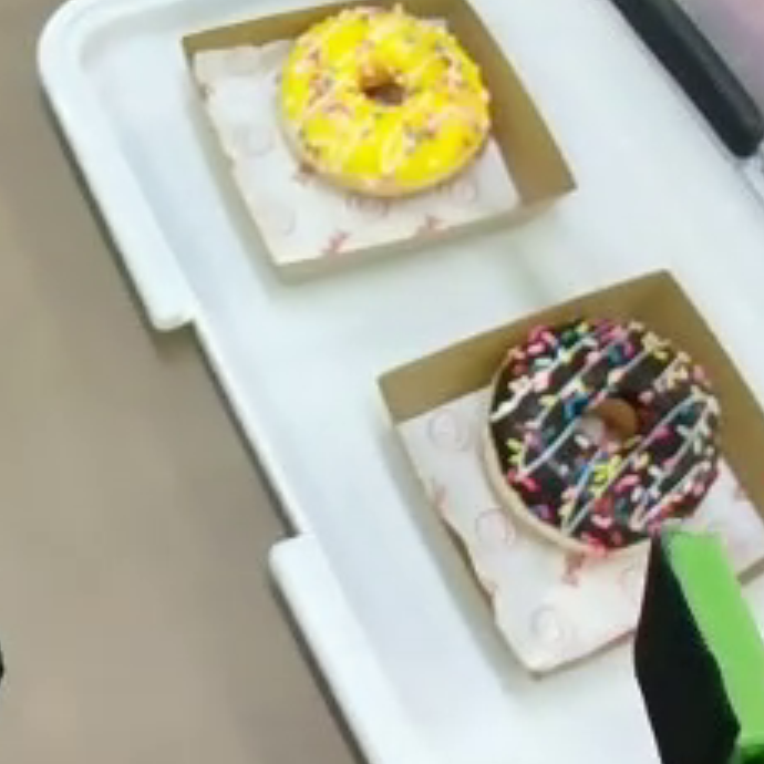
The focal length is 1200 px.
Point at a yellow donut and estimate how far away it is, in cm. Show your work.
Position in the image: (380, 91)
Endpoints: (280, 101), (486, 101)
Size in the image = 486 − 280 = 206 px
True size ≈ 9.3 cm
Depth = focal length × true size ÷ size in the image = 1200 × 9.3 ÷ 206 = 54.2 cm
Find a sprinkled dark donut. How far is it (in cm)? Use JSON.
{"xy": [602, 416], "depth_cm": 44.7}
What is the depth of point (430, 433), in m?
0.471
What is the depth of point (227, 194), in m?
0.527
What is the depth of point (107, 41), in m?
0.554
